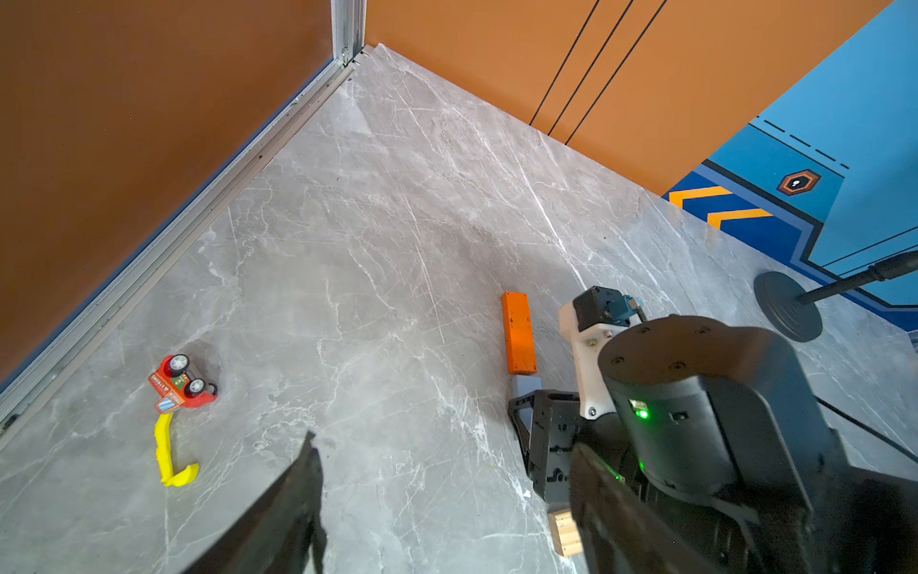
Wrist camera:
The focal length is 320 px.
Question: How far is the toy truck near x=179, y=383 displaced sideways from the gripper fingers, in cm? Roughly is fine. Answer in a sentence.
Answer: The horizontal offset in the image from the tool tip to the toy truck near x=179, y=383 is 21 cm to the left.

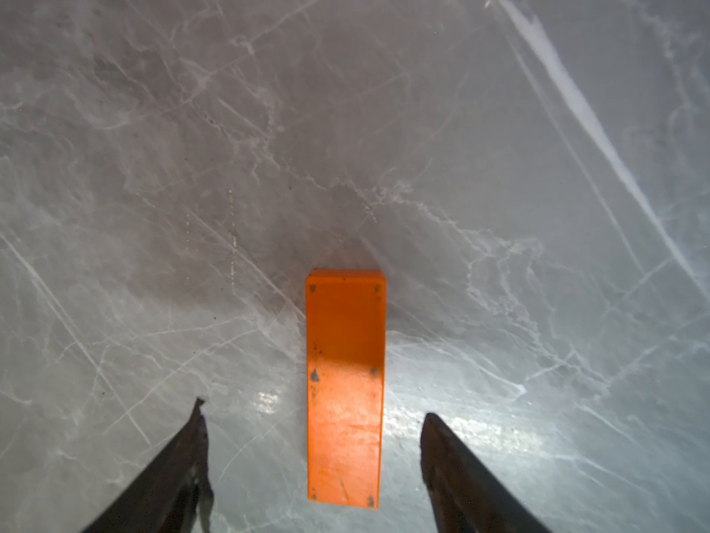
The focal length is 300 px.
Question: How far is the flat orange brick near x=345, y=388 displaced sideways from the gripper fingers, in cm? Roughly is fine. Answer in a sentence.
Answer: The horizontal offset in the image from the tool tip to the flat orange brick near x=345, y=388 is 1 cm to the right.

